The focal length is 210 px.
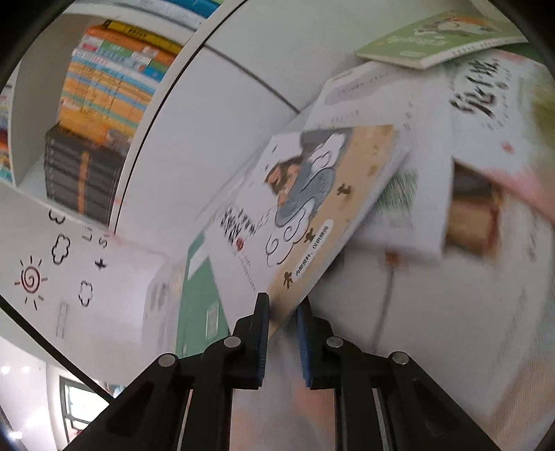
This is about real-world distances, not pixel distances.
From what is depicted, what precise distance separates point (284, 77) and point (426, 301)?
11.58 inches

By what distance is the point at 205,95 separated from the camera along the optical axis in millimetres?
227

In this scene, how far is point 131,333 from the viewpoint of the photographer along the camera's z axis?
1127 mm

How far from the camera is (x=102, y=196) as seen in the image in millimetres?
347

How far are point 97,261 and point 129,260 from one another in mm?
275

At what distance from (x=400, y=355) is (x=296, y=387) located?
0.192 ft

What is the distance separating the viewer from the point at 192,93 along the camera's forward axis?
22.1 cm

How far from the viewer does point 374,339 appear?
7.7 cm

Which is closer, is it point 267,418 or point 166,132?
point 267,418

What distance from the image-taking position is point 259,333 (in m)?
0.08

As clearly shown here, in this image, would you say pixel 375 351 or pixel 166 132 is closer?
pixel 375 351

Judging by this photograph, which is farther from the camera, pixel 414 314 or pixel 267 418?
pixel 267 418

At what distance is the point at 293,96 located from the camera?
24.6 centimetres

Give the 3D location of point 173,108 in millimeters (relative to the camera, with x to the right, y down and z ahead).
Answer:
(-151, -194, 232)

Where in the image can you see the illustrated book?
(312,207)

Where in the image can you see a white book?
(409, 194)

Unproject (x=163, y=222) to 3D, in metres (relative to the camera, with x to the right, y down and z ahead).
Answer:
(-0.257, -0.049, 0.425)

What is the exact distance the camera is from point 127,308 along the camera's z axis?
1.18 meters

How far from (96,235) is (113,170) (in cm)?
139.1
